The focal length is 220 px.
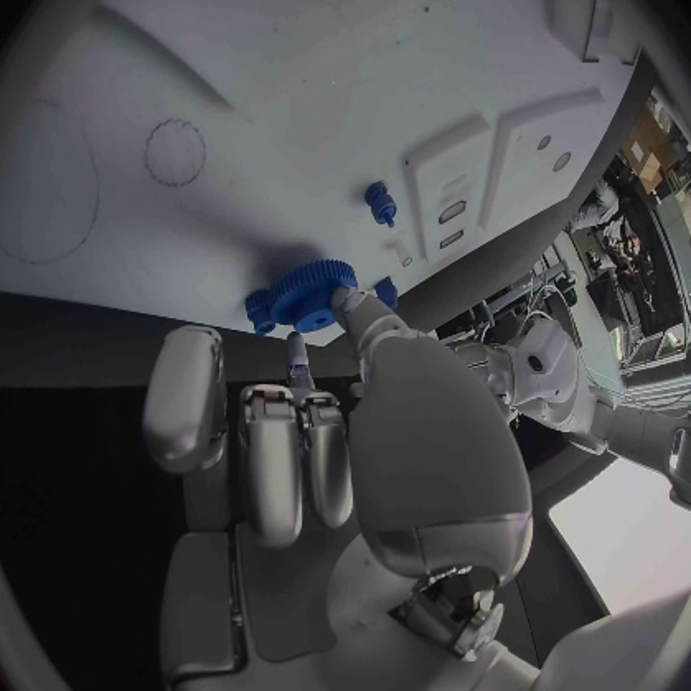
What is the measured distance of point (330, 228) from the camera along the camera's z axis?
0.130m

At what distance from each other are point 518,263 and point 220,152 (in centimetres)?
52.2

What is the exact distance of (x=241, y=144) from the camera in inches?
2.64

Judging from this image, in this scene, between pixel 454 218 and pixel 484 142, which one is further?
pixel 454 218

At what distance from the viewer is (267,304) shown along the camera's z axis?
143 mm

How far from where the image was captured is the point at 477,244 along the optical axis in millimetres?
226

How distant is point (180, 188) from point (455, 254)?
0.247m

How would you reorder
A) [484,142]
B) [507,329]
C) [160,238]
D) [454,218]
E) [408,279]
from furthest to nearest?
[507,329]
[408,279]
[454,218]
[484,142]
[160,238]

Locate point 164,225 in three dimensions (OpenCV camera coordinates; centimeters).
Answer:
(-8.0, -4.4, 7.4)

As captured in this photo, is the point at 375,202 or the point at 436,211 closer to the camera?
the point at 375,202

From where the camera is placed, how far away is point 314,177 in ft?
0.312

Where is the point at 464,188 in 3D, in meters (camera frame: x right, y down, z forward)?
(0.081, -0.089, 0.129)

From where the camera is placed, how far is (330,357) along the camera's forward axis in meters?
0.398

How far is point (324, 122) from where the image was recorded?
0.073 m

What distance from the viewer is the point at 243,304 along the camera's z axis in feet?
0.494

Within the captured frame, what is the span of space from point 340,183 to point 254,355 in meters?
0.194

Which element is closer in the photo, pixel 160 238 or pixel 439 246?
pixel 160 238

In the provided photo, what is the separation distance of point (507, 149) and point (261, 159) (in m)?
0.145

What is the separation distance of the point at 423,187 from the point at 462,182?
0.035 m

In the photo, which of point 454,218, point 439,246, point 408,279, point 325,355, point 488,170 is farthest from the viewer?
point 325,355

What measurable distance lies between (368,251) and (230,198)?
10.9 centimetres

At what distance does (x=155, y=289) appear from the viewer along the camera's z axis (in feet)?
0.316

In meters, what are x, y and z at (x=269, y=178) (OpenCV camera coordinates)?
(-0.033, -0.060, 0.086)
